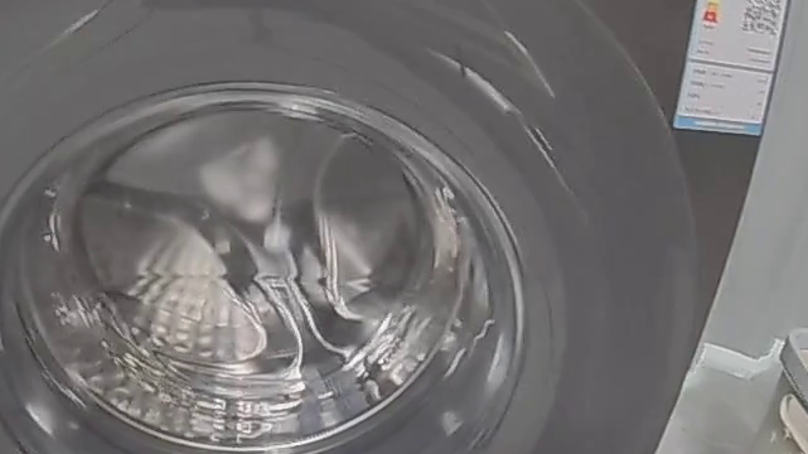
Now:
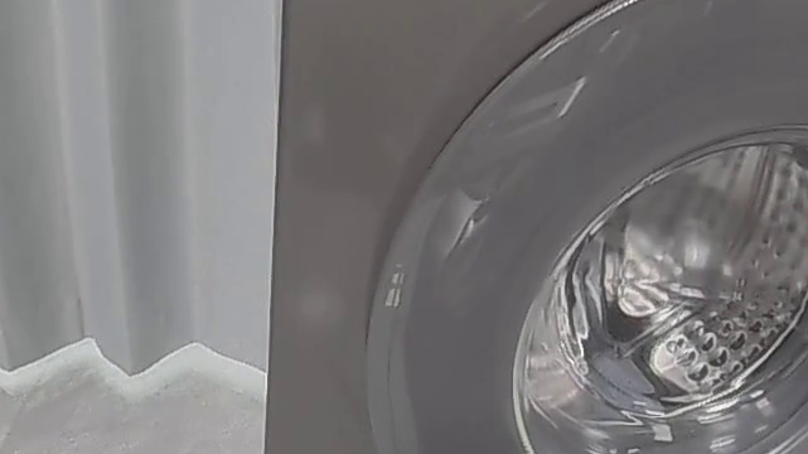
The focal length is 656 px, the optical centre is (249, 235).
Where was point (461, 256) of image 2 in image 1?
out of view
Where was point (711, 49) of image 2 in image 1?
[103, 21]
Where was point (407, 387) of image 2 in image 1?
out of view
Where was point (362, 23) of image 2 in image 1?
out of view
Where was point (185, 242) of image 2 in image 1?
out of view
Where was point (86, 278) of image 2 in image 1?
out of view
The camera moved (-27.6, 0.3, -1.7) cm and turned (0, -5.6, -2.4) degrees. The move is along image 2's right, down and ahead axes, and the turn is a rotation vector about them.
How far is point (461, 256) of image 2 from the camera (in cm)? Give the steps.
Same point in image 1: out of view, so can't triangulate
Depth ≈ 34.4 cm
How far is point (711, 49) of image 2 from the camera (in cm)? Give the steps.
Same point in image 1: (103, 21)
Lens distortion: too large to triangulate
Depth ≈ 29.6 cm
